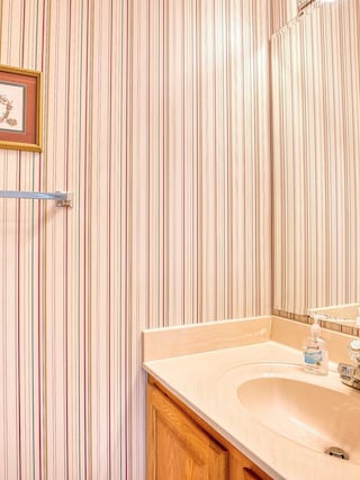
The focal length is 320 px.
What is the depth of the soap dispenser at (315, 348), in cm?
95.8
